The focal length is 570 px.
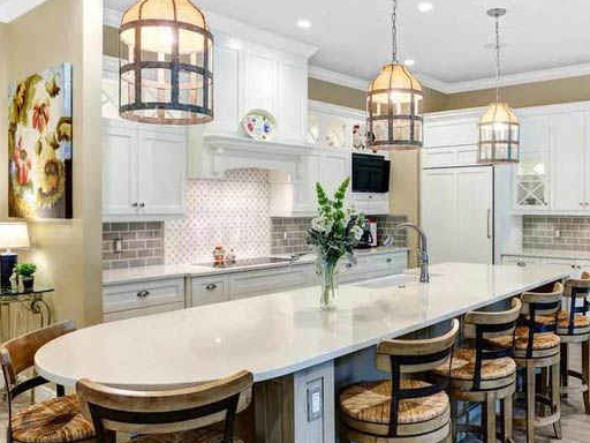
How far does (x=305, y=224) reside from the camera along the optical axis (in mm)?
6490

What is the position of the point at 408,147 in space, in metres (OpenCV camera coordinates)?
(0.67, -0.44, 3.34)

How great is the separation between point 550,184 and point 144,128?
14.0ft

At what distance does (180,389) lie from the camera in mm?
1739

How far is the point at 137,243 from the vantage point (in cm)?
504

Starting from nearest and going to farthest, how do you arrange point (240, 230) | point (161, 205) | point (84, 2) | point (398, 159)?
point (84, 2) < point (161, 205) < point (240, 230) < point (398, 159)

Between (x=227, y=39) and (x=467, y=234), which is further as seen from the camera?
(x=467, y=234)

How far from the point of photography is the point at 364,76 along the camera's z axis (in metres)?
6.89

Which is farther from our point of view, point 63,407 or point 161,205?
point 161,205

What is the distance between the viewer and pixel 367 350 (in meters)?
2.77

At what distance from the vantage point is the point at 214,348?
2.14 meters

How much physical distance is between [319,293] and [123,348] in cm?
144

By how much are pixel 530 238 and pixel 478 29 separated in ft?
9.15

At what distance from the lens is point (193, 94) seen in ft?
7.09

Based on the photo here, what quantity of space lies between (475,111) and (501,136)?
89.2 inches

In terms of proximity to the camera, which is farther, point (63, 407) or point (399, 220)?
point (399, 220)

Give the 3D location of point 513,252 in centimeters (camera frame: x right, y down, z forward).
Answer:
(252, 35, 636)

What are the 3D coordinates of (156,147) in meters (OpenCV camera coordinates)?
(-1.10, -0.60, 4.80)

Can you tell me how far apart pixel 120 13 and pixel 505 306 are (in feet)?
12.4

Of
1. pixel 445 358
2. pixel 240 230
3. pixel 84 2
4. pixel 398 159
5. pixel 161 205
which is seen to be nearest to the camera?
pixel 445 358

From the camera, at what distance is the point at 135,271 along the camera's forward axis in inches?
188

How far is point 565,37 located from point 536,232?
2.38m

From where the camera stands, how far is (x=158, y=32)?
2.10 m
